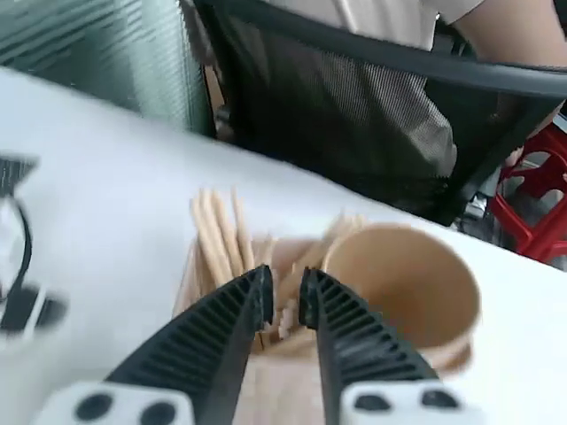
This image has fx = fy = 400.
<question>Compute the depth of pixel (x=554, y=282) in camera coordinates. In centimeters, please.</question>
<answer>Depth: 42.1 centimeters.</answer>
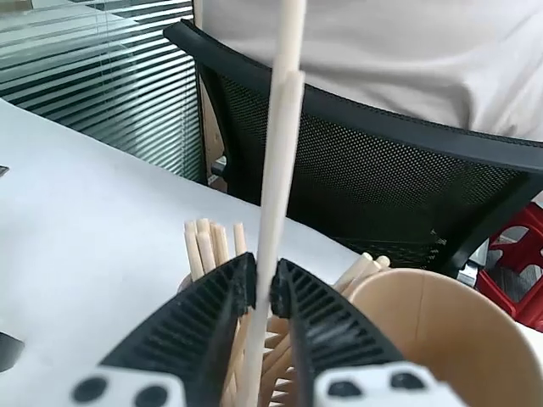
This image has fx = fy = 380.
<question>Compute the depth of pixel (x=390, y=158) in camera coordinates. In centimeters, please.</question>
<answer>Depth: 44.3 centimeters.</answer>
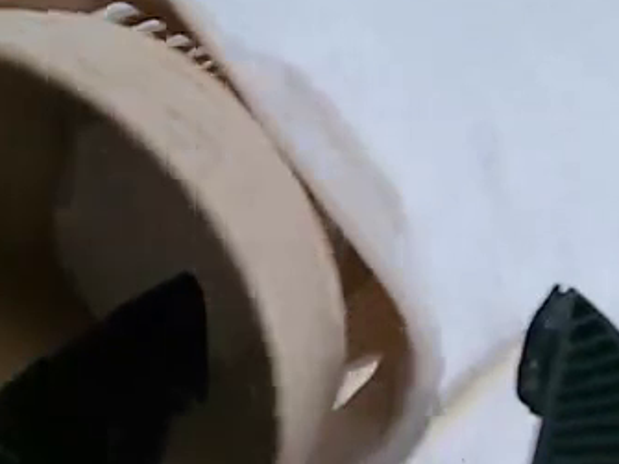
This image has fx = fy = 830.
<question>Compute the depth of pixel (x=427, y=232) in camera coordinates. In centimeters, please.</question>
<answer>Depth: 26.2 centimeters.</answer>
